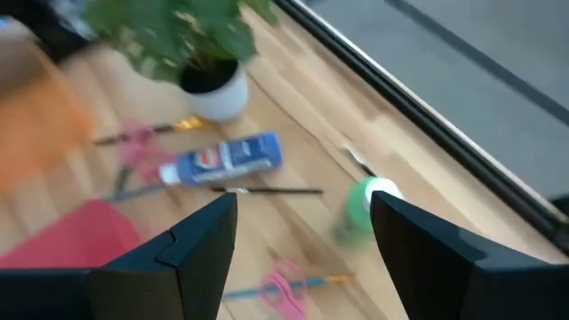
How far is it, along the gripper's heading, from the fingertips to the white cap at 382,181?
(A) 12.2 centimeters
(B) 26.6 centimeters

A

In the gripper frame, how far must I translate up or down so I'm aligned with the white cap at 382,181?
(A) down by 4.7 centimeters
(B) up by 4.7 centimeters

A

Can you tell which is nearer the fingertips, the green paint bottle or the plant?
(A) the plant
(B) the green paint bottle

B

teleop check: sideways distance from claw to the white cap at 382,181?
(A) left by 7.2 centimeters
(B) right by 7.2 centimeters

B

